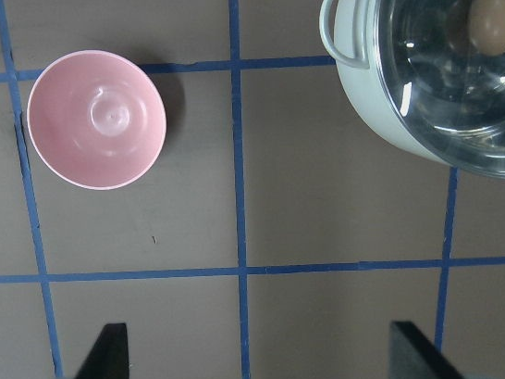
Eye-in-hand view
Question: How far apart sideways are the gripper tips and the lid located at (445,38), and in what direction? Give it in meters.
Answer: Roughly 0.191 meters to the right for the lid located at (445,38).

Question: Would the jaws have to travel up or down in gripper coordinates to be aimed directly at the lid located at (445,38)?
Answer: In the gripper frame, pointing straight at the lid located at (445,38) requires the gripper to move up.

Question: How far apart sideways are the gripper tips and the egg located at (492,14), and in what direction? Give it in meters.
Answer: Roughly 0.217 meters to the right for the egg located at (492,14).

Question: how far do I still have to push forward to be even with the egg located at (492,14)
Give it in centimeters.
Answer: The egg located at (492,14): 22.0 centimeters.

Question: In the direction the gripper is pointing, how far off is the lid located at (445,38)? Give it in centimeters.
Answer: Something like 24.6 centimeters.

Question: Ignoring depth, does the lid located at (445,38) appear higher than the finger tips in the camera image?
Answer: Yes.

